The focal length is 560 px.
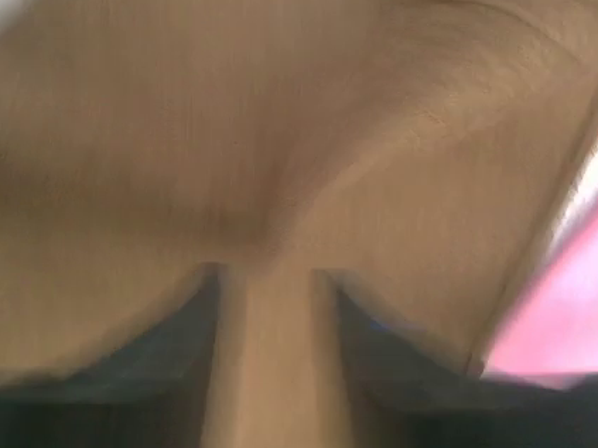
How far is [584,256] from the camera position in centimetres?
29.1

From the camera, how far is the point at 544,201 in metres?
0.281

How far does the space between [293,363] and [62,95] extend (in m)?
0.157

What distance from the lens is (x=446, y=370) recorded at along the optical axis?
0.281ft

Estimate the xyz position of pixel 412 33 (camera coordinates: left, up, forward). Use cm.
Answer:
(-4.8, 8.1, 23.5)

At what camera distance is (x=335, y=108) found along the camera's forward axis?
235mm

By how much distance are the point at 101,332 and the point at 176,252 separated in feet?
0.156

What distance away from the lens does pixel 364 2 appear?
8.84 inches

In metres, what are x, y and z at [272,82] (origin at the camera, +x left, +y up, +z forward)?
(0.011, 0.057, 0.224)

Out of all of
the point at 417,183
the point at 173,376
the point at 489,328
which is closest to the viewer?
the point at 173,376

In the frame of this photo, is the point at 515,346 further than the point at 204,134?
Yes

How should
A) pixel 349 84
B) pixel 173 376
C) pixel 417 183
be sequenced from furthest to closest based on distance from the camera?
pixel 417 183, pixel 349 84, pixel 173 376

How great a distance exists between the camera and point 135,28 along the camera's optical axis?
0.203 m

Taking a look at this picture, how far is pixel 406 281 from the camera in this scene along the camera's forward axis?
0.894 ft

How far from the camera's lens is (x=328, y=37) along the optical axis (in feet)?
0.739

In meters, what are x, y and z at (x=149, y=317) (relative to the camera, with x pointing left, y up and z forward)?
(0.065, -0.040, 0.240)

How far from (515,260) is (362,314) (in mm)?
204

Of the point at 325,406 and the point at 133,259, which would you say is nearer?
the point at 325,406

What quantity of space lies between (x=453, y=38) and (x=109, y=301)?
18.6cm

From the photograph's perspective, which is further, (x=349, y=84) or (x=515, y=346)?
(x=515, y=346)

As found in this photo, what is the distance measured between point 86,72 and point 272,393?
0.549 ft

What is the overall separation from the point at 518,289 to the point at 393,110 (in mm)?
120

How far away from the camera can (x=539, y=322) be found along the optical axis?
29.6 cm
